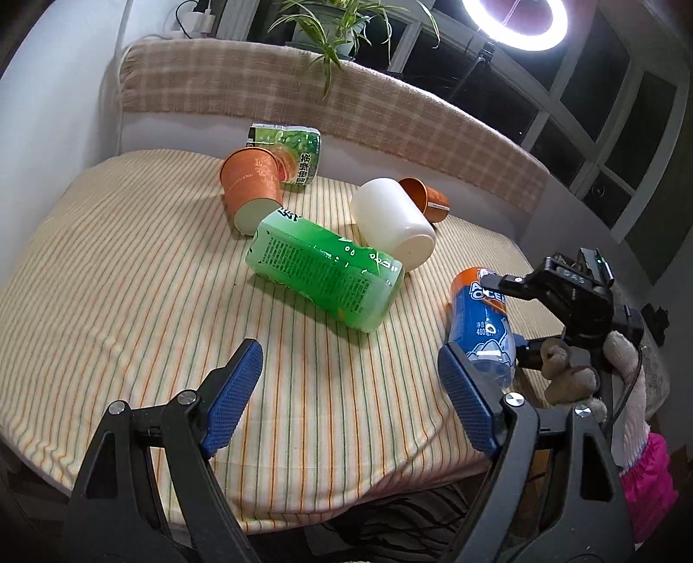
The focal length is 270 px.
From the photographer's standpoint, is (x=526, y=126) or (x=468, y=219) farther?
(x=526, y=126)

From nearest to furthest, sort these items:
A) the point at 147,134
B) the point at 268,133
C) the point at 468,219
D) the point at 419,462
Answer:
the point at 419,462, the point at 268,133, the point at 147,134, the point at 468,219

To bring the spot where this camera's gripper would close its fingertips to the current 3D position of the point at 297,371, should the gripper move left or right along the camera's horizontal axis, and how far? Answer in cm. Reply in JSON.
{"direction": "left", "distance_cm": 3.6}

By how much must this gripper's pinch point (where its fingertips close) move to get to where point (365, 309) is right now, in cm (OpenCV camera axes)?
(1.2, -1.1, 5.5)

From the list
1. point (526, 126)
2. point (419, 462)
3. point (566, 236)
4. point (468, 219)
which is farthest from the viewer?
point (526, 126)

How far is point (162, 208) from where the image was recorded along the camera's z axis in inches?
9.46

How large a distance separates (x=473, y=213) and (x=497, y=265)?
17.6cm

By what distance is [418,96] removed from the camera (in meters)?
0.36

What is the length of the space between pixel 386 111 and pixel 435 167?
0.483 feet

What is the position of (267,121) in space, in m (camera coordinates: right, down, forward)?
(-0.129, -0.244, 0.362)

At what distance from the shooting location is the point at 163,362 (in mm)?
144

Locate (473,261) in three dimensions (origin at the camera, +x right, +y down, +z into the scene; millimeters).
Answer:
(199, -21, 390)

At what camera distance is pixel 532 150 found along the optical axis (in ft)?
3.82

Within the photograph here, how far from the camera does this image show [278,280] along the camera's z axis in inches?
8.11

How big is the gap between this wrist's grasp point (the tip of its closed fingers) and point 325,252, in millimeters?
82

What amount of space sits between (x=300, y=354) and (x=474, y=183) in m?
0.49

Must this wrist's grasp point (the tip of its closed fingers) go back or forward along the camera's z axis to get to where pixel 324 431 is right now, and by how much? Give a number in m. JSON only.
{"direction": "forward", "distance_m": 0.024}

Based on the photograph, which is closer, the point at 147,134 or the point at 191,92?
the point at 191,92

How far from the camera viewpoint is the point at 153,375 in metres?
0.13

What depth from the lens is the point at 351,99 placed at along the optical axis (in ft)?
1.17

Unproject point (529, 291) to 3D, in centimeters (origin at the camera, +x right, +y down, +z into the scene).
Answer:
(15.6, 1.5, 19.1)

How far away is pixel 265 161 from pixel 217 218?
80 mm

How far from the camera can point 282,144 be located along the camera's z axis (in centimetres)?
29.5

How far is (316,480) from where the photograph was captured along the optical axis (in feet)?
0.42

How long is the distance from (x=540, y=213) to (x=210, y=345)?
76.0 centimetres

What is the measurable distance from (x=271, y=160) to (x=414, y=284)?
0.21 metres

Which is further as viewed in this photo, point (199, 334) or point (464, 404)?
point (199, 334)
